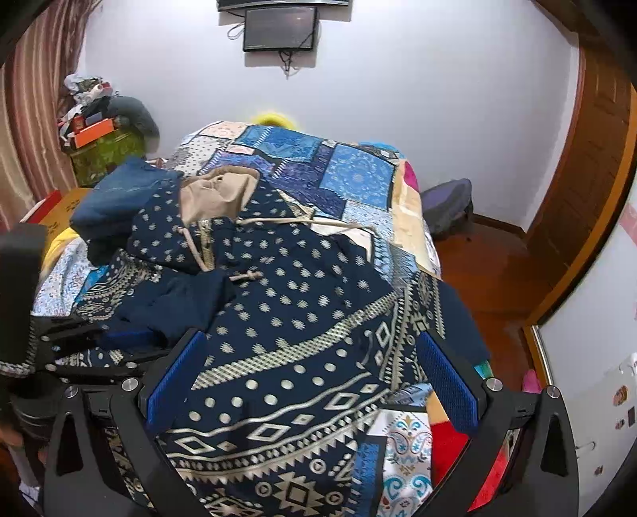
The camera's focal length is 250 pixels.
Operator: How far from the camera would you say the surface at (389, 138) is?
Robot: Approximately 130.0 cm.
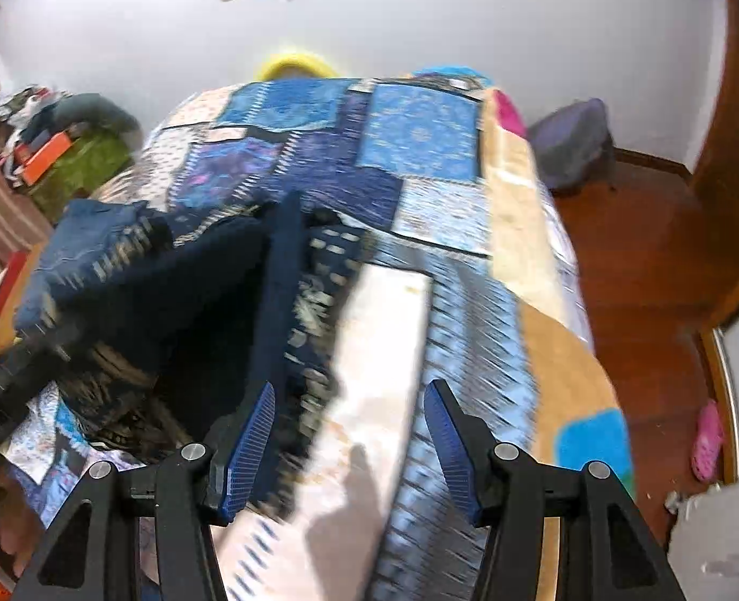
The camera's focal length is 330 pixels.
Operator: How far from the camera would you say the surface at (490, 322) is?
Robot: Approximately 23.8 cm.
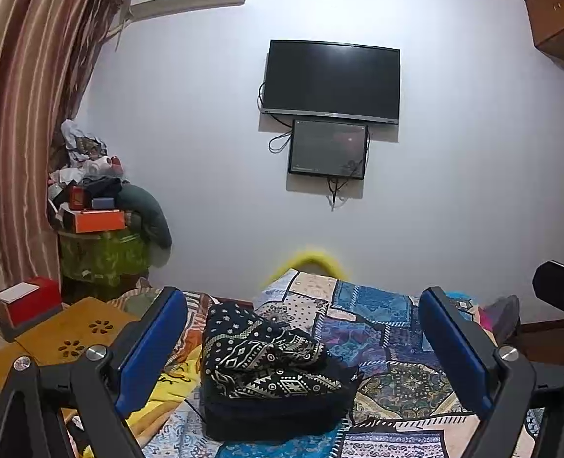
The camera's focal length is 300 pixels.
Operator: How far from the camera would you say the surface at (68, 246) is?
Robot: Approximately 134.5 cm.
